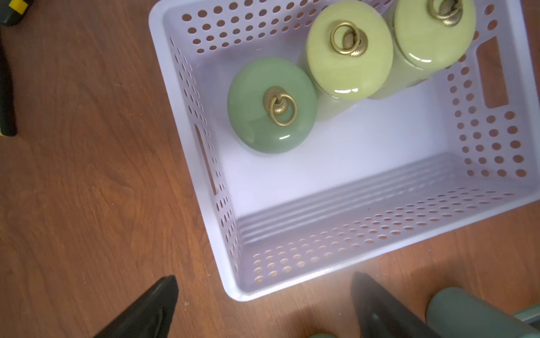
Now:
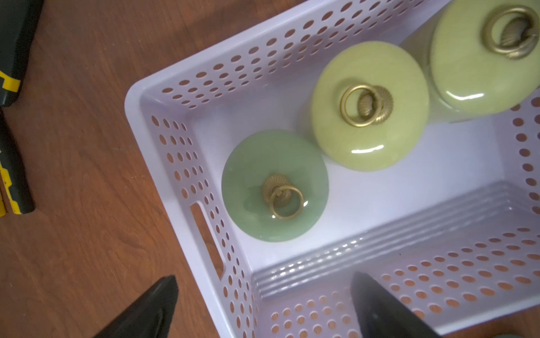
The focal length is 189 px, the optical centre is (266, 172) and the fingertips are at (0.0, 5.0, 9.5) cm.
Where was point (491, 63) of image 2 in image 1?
[434, 28]
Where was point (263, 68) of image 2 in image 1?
[267, 25]
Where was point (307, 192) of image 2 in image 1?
[299, 107]
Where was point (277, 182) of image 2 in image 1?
[276, 92]
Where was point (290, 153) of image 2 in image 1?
[289, 73]
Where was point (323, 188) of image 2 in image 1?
[311, 110]
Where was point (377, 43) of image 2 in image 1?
[358, 3]
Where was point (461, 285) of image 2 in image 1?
[415, 228]
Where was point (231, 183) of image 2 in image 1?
[236, 96]
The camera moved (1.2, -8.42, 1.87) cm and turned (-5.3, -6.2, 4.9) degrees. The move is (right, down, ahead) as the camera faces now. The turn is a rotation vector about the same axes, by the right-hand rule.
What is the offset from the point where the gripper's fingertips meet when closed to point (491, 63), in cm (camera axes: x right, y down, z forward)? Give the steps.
In image 1: (434, 28)
Lens distortion: small
Without the rotation = (434, 28) rotated by (5.3, 6.2, -4.9) degrees = (476, -40)
Disparity in y = -40 - 63 = -103 px
Pixels from centre = -40 - 172 = -212 px
Depth = (focal length * move down - pixels from centre * move ahead) / disparity = (189 * (-8.42) - (-212) * 1.87) / (-103) = (-1591.38 - (-396.44)) / (-103) = -1194.94 / (-103) = 11.6 cm
Right of the camera: about 13.8 cm
Down from the camera: about -6.3 cm
From the fingertips = (right, down, depth) - fingertips = (13.8, -6.3, 11.6) - (0.0, 5.0, 9.5) = (13.8, -11.3, 2.1) cm
Is that point where the fingertips would close? no
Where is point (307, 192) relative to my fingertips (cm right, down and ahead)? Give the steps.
In image 1: (299, 107)
Lens distortion: small
Without the rotation = (299, 107) rotated by (5.3, 6.2, -4.9) degrees = (315, 81)
Disparity in y = 81 - 192 = -111 px
Pixels from centre = 81 - 172 = -91 px
Depth = (focal length * move down - pixels from centre * move ahead) / disparity = (189 * (-8.42) - (-91) * 1.87) / (-111) = (-1591.38 - (-170.17)) / (-111) = -1421.21 / (-111) = 12.8 cm
Right of the camera: about 2.8 cm
Down from the camera: about 1.2 cm
From the fingertips = (right, down, depth) - fingertips = (2.8, 1.2, 12.8) - (0.0, 5.0, 9.5) = (2.8, -3.8, 3.3) cm
Is that point where the fingertips would close? no
